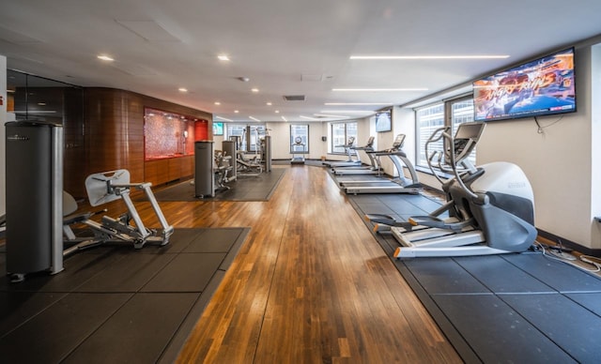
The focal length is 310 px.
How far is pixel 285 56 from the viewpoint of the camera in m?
4.33

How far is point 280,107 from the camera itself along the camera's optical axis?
10289 mm

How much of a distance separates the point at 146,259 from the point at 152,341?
1.58 m

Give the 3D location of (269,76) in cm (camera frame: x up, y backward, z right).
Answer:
(192, -557, -57)

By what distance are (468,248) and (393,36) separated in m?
2.49

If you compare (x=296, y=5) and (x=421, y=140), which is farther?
(x=421, y=140)

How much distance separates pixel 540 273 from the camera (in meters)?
2.91

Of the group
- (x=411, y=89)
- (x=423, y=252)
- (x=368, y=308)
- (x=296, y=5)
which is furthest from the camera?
(x=411, y=89)

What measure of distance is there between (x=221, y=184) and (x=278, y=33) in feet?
16.7

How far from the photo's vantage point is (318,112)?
11.9m

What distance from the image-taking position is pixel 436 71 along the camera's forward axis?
514 cm

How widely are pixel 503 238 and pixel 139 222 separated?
13.6ft

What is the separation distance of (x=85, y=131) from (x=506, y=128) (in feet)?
27.1

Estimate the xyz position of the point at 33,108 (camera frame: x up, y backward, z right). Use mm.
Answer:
(1509, -6258, -5469)

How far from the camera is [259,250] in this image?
139 inches

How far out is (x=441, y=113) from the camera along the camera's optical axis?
26.0ft

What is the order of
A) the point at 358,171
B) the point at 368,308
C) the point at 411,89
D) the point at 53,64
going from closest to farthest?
the point at 368,308 < the point at 53,64 < the point at 411,89 < the point at 358,171

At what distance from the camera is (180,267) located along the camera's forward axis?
304 centimetres

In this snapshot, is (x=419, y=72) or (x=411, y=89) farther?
(x=411, y=89)

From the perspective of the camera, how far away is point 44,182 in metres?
2.70

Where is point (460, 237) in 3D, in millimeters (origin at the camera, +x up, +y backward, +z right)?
(-613, -3354, 1756)

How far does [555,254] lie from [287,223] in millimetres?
3314

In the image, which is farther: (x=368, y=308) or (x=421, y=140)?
(x=421, y=140)
